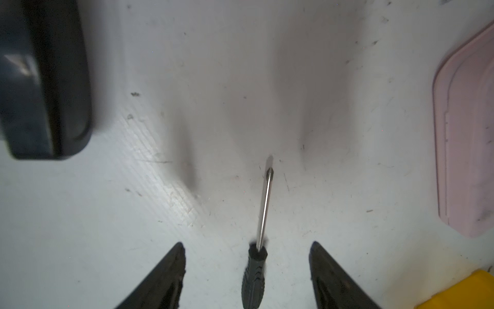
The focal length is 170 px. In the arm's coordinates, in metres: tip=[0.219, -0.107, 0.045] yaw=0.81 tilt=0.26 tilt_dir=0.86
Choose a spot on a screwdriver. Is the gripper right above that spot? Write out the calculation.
Screwdriver: pixel (253, 282)
Spot straight below the gripper: (231, 202)
Gap right in the picture ≈ 0.013 m
Gap up in the picture ≈ -0.072 m
Picture right, in the arm's axes = (cos(yaw), sin(yaw)) = (cos(0.81), sin(0.81)) = (0.689, 0.724)
Picture up, in the arm's axes = (-sin(yaw), cos(yaw)) = (-0.724, 0.689)
Move = gap right * picture right + gap up * picture up = 0.013 * (0.689, 0.724) + (-0.072) * (-0.724, 0.689) = (0.061, -0.040) m
New position = tip + move = (0.219, -0.107) + (0.061, -0.040) = (0.280, -0.147) m
Distance to move = sqrt(0.061^2 + (-0.040)^2) = 0.073 m
Lined up (within 0.02 m)? 0.073 >= 0.02, so no
